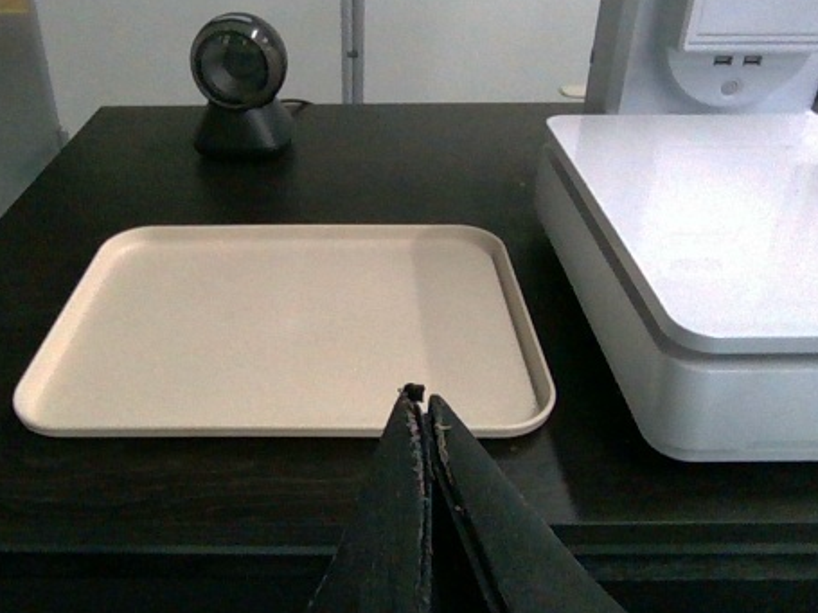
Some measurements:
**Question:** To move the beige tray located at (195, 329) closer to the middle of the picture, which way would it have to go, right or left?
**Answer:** right

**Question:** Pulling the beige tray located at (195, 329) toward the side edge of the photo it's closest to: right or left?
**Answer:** left

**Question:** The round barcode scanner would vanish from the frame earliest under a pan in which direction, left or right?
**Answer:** right

